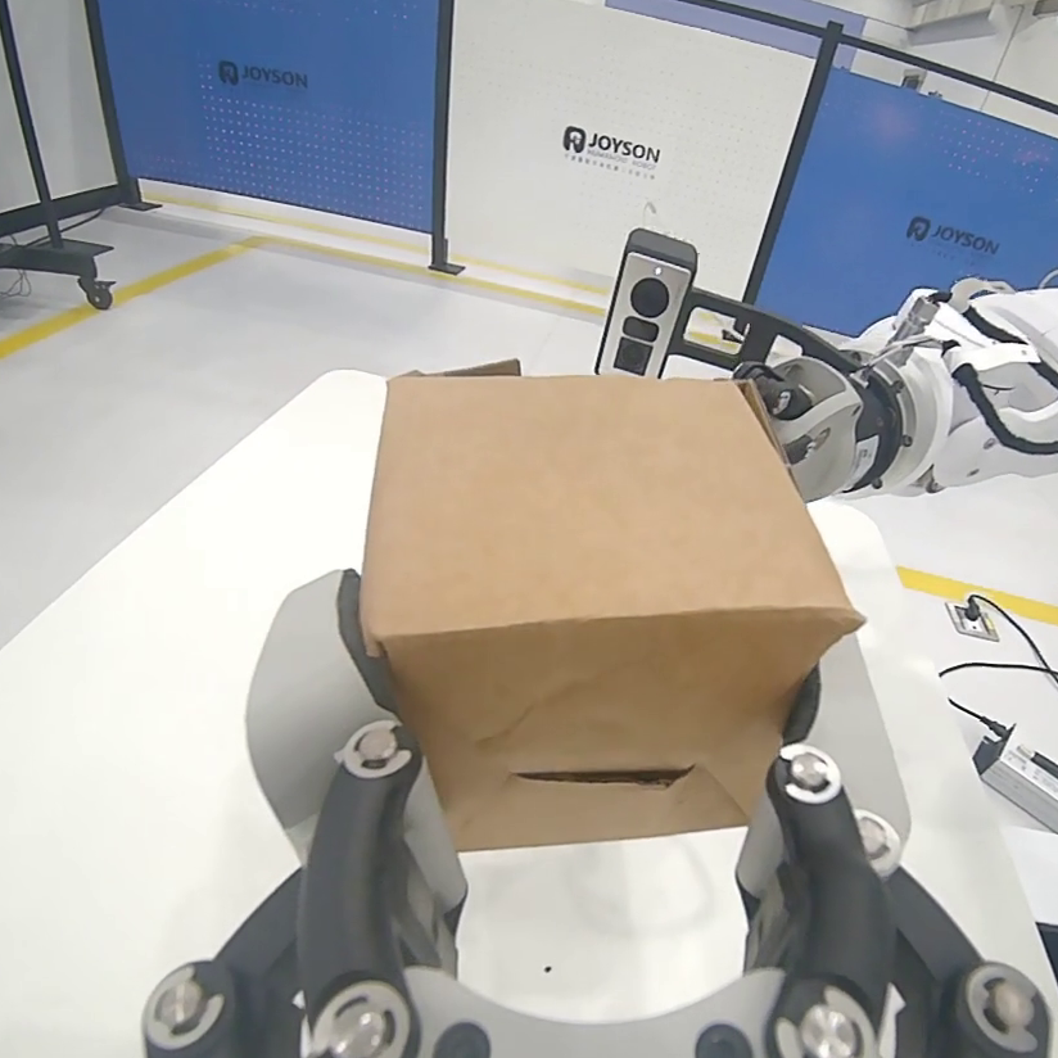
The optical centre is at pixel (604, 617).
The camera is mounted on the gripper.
Q: Give me the signed offset of the narrow slit from the camera along each of the axes x right, y down, z forward, in m.
A: (0.000, 0.032, 0.124)
